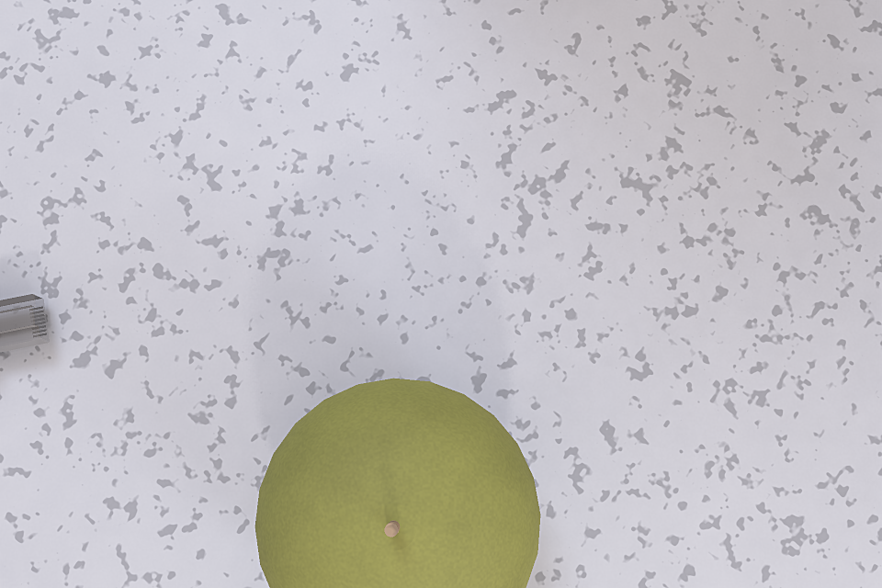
Input: When you look at this picture and think about how far things are from the camera, which would you say is nearer, the spot at (744, 391) or the spot at (436, 530)?
Output: The spot at (436, 530).
Input: When you look at this picture and think about how far things are from the camera, which would you say is nearer, the spot at (403, 386) or the spot at (307, 405)?
Output: The spot at (403, 386).
Input: When you look at this picture and think about how far things are from the camera, which would you say is nearer, the spot at (478, 548) or the spot at (416, 130)?
Output: The spot at (478, 548).
Input: Along the viewing direction, how far away is the spot at (411, 43)?
Output: ~273 millimeters.
Input: Say how far the spot at (744, 391) is from the spot at (416, 130).
Output: ~109 millimeters.
Input: The spot at (307, 405) and the spot at (403, 386): distance?
Output: ~48 millimeters.
Input: dist the spot at (411, 43) to the spot at (478, 548)?
Output: ~141 millimeters.
